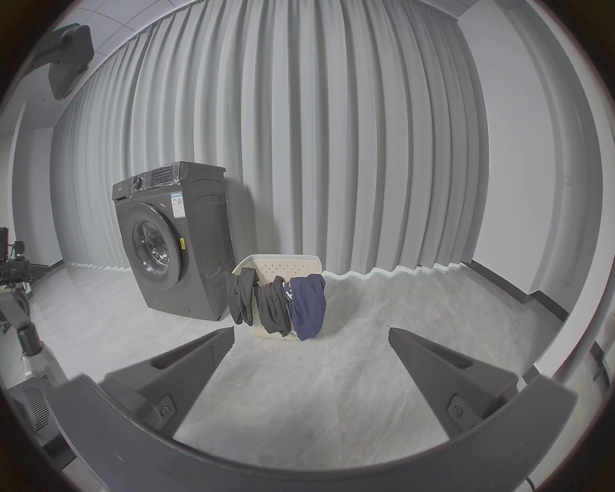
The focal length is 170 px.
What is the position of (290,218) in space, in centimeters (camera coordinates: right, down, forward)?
(-12.1, -18.3, 112.8)

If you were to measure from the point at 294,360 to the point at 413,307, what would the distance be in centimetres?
76.8

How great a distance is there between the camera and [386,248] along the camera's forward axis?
4.112 ft

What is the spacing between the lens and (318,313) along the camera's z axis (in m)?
0.59

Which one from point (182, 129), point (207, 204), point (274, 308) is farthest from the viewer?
point (182, 129)

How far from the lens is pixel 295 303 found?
0.59 metres

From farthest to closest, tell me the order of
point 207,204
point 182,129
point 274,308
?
1. point 182,129
2. point 207,204
3. point 274,308

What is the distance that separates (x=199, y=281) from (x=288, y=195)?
743 millimetres

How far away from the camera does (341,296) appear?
1056 millimetres

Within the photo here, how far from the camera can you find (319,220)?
1.15 meters

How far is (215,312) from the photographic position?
797 millimetres

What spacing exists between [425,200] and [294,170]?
100.0 cm

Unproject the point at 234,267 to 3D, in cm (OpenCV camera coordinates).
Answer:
(-49.6, 14.8, 107.7)

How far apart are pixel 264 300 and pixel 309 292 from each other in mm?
175

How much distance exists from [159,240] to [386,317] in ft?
4.47

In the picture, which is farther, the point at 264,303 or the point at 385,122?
the point at 385,122

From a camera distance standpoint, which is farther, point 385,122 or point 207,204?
point 385,122

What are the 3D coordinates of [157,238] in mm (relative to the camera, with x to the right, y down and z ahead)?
(-865, -43, 753)

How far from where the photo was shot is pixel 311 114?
90.9 centimetres

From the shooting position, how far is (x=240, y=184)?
1097 mm

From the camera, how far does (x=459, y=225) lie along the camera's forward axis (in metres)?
1.20

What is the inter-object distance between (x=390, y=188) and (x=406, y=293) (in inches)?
30.12

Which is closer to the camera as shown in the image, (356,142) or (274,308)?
(274,308)
